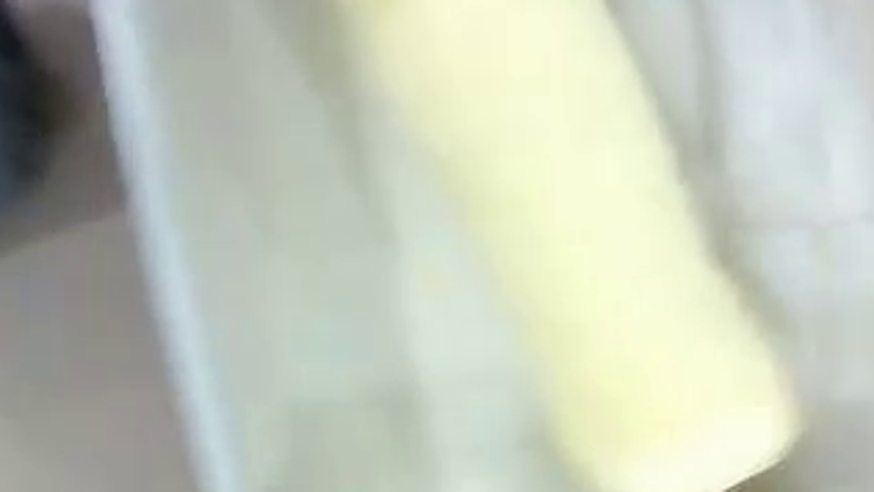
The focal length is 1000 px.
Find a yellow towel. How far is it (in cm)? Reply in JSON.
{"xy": [560, 291], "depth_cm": 30.4}
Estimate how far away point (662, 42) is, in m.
0.352
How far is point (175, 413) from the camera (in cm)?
35.6
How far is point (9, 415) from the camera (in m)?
0.348
